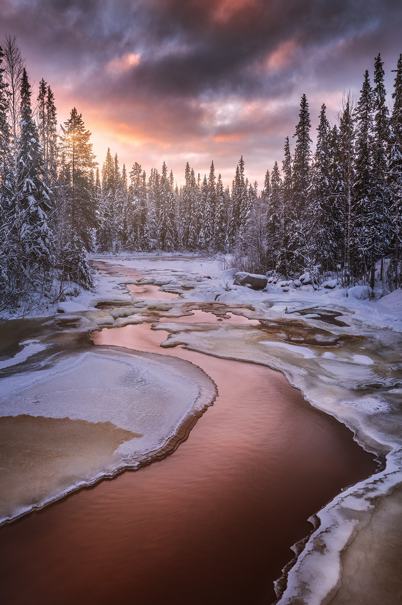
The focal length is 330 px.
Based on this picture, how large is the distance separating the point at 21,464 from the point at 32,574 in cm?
164

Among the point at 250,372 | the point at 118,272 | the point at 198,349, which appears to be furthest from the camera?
the point at 118,272

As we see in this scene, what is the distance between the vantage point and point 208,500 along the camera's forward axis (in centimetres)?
417

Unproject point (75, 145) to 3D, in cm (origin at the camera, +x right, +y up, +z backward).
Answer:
(-978, 1223, -2535)

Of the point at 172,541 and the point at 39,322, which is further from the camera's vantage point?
the point at 39,322

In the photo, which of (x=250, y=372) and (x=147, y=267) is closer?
(x=250, y=372)

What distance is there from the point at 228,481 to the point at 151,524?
1196 millimetres

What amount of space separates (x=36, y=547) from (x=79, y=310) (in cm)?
1282

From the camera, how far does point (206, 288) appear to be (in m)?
22.1

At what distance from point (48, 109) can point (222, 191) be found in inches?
1506

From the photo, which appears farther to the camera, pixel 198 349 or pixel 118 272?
pixel 118 272

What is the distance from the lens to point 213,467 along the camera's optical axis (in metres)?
4.81

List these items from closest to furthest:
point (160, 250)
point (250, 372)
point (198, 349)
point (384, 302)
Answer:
point (250, 372), point (198, 349), point (384, 302), point (160, 250)

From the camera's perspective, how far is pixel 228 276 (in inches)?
1085

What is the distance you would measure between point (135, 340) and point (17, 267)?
6439 mm

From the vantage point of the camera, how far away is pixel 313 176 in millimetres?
25558

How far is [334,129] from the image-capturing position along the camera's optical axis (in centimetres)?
2211

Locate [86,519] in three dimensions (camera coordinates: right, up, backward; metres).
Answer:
(-1.32, -2.48, -3.81)

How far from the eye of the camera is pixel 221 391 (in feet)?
23.8

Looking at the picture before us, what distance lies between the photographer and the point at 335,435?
5702 millimetres

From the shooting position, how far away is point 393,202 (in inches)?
748

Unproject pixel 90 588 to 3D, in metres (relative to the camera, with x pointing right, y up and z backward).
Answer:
(-1.00, -2.59, -3.02)

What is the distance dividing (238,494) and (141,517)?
1238 millimetres
